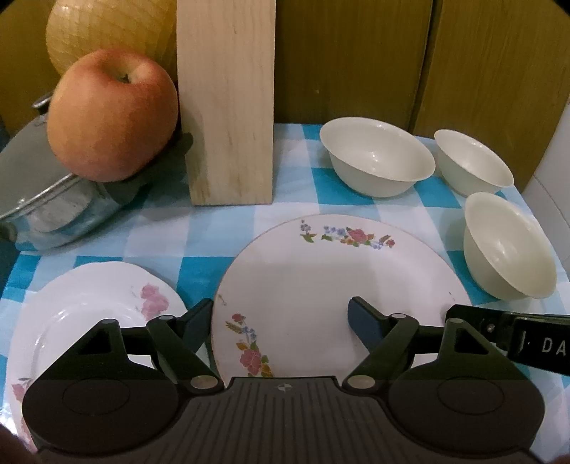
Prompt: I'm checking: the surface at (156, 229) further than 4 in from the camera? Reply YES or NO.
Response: YES

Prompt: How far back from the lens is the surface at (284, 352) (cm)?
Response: Around 14.0 cm.

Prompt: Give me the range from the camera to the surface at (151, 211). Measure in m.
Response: The depth is 0.222 m.

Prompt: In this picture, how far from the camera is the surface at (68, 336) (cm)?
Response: 13.5 cm or so.

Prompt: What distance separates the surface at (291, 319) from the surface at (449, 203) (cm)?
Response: ~21.5 cm

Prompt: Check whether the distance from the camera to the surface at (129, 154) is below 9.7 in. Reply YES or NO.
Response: YES

